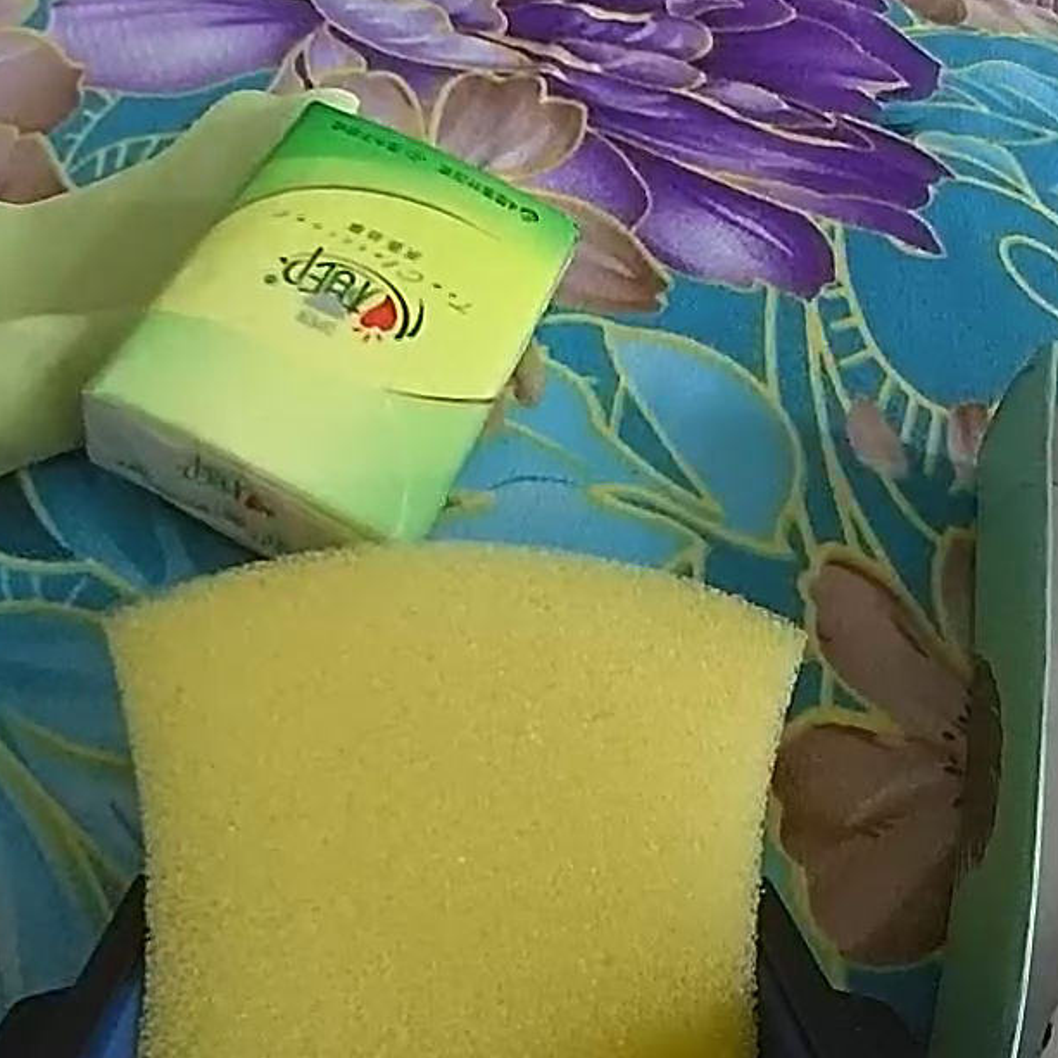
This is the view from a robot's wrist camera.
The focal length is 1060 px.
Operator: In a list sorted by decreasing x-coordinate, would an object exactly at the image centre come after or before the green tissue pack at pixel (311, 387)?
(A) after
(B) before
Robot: (B) before
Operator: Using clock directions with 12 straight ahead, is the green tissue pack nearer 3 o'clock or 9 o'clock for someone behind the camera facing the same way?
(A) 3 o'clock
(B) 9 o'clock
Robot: (B) 9 o'clock
